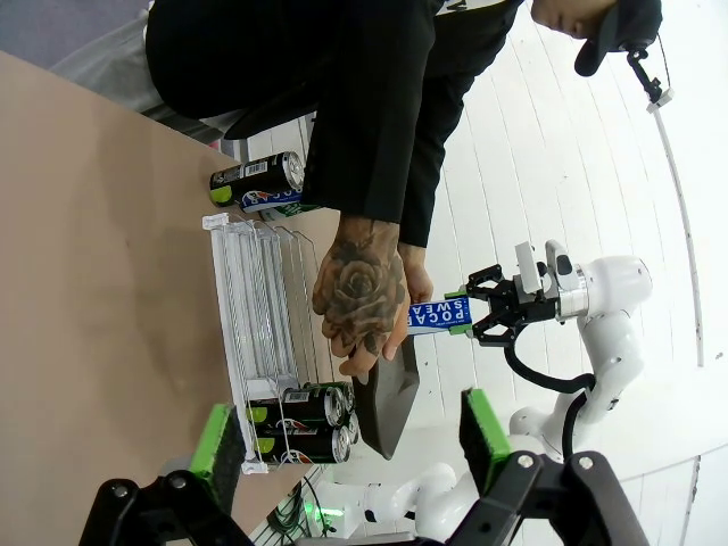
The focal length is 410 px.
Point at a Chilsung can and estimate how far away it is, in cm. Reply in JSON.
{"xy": [307, 408], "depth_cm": 53.4}
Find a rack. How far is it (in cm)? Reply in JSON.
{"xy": [264, 262], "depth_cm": 70.3}
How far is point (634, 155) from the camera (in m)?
1.863
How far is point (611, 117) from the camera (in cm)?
190.1
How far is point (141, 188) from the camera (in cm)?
43.1
